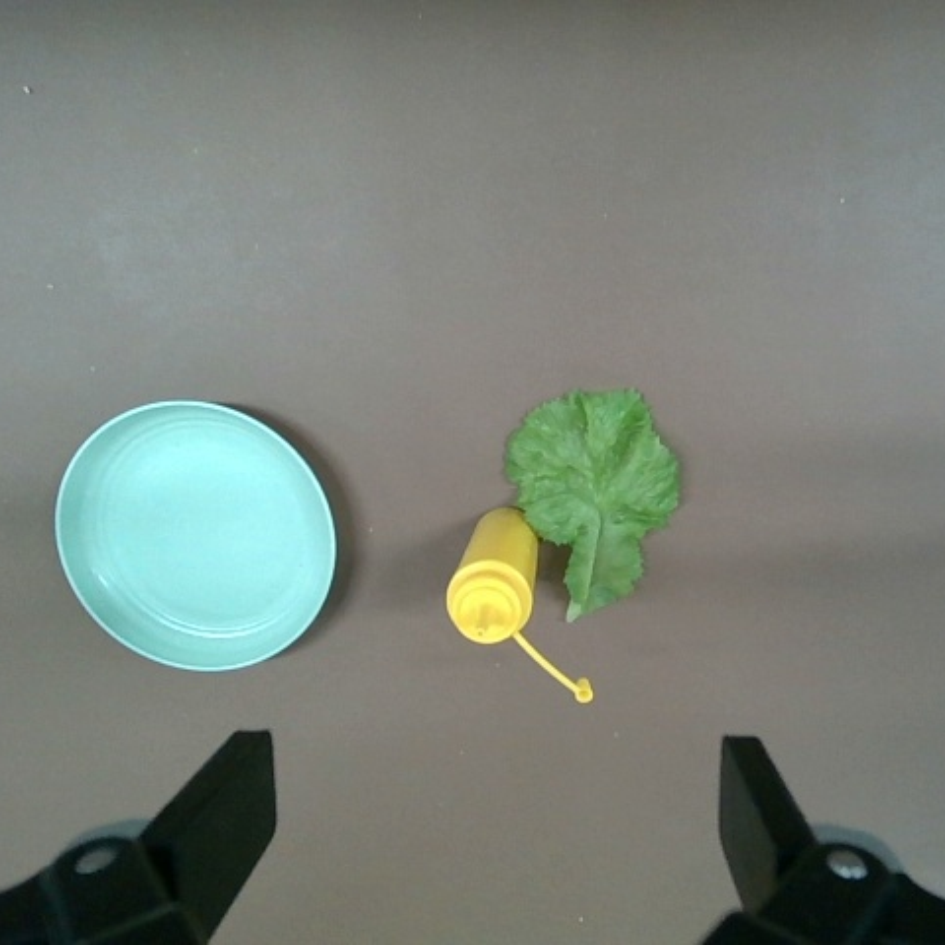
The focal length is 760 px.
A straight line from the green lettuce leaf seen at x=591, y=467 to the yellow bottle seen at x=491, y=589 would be 153 millimetres long.
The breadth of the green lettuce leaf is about 108 millimetres.
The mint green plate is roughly 198 millimetres across.
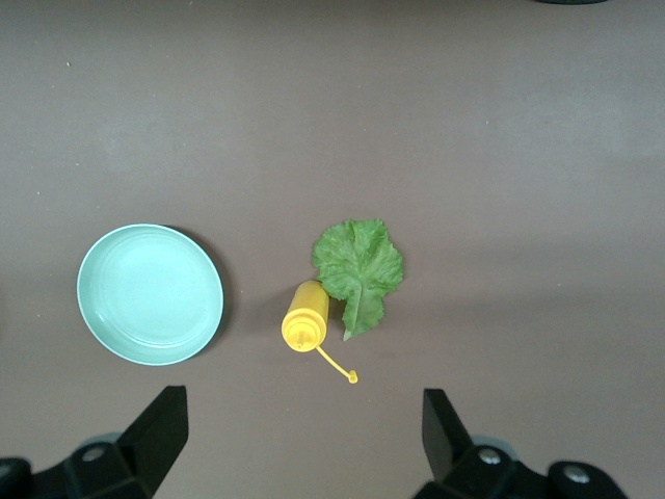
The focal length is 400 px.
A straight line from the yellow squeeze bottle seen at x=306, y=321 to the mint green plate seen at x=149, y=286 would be 271 millimetres long.
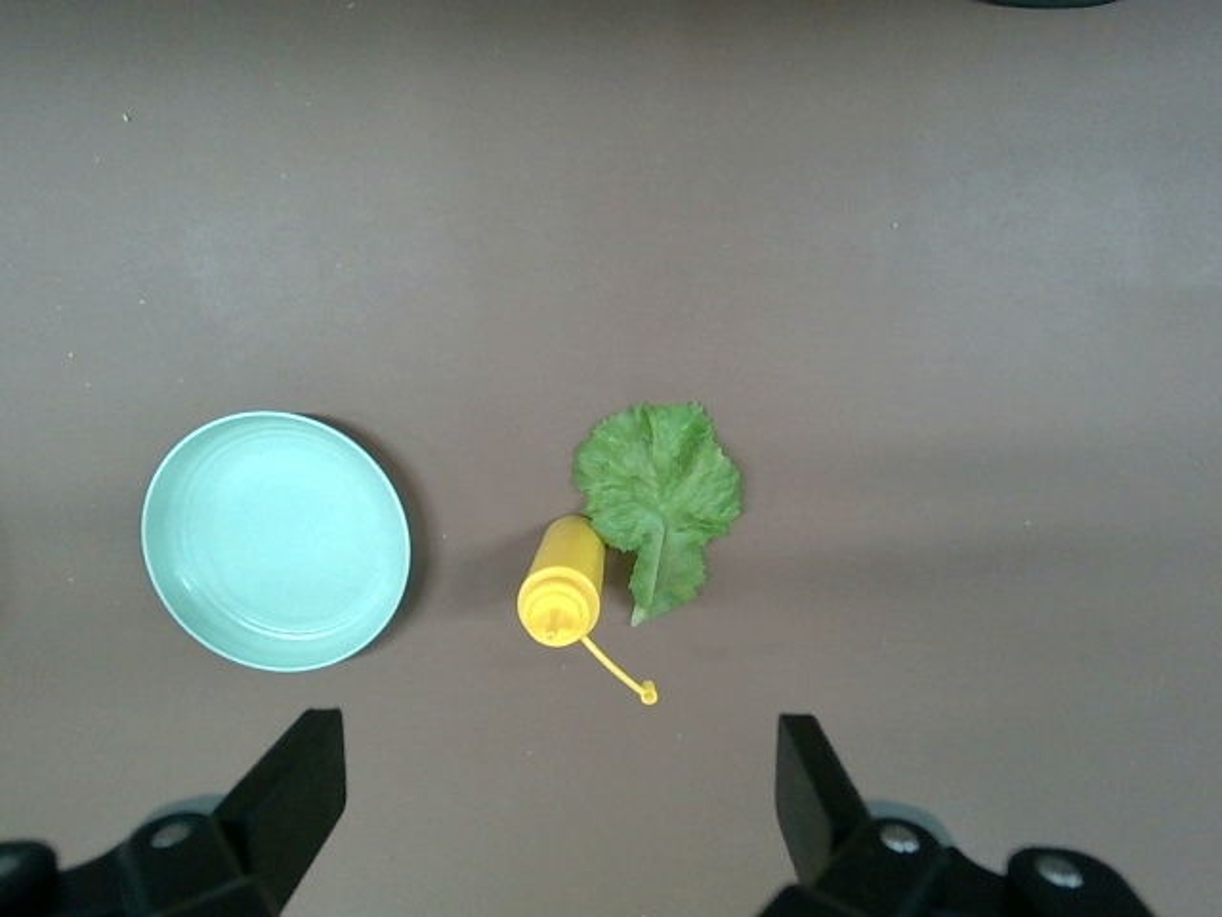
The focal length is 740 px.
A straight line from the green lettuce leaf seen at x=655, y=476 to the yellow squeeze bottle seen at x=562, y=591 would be 151 millimetres long.
